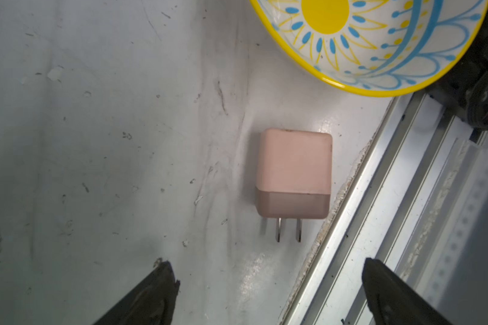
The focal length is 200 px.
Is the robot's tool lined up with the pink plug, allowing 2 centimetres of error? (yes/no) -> No
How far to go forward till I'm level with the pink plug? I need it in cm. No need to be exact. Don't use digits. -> Three centimetres
